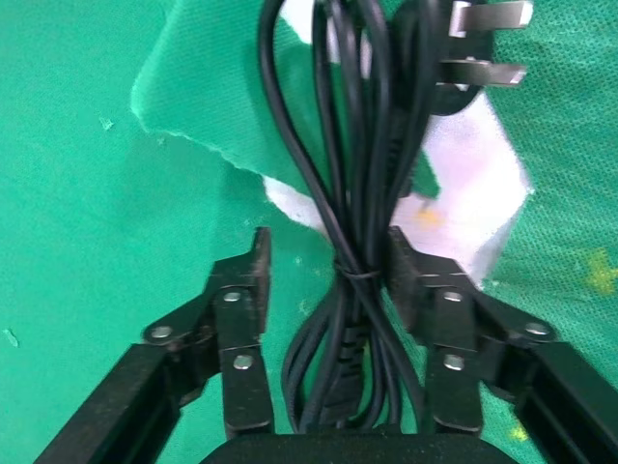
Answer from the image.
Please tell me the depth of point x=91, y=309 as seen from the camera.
roughly 25.8 centimetres

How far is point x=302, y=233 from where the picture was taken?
roughly 19.0 centimetres

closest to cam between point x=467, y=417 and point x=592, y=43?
point x=467, y=417

